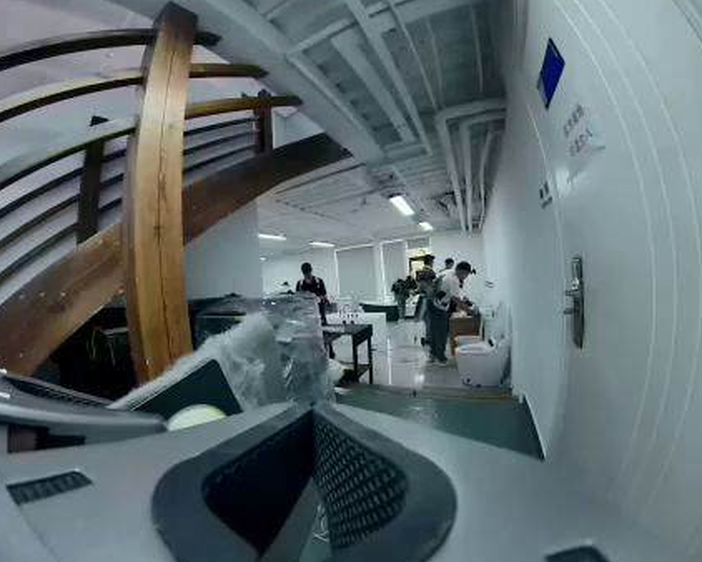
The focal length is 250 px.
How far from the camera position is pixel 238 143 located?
2602 mm

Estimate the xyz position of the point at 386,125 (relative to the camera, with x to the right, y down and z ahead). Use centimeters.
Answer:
(37.9, -149.9, 221.8)

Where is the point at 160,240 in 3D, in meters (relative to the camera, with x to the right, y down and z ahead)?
(-0.530, -0.117, 0.578)

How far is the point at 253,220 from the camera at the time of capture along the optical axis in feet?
9.111

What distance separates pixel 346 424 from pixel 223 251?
261.4cm

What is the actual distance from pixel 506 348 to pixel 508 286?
71.3 cm

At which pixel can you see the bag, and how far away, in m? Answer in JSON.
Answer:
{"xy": [238, 356], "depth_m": 0.190}

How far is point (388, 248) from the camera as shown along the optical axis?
478.8 centimetres

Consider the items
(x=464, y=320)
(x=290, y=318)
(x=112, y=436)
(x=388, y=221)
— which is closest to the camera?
(x=112, y=436)

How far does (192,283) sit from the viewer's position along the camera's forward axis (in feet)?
6.452

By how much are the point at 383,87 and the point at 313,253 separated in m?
3.715

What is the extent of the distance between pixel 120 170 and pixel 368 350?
308.2cm

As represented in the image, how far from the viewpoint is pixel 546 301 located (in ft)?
4.320

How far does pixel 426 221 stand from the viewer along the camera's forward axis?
4.365 metres

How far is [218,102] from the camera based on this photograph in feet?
2.717

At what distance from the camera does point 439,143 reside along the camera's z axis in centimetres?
221.9

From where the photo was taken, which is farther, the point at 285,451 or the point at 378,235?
the point at 378,235

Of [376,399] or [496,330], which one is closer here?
[376,399]
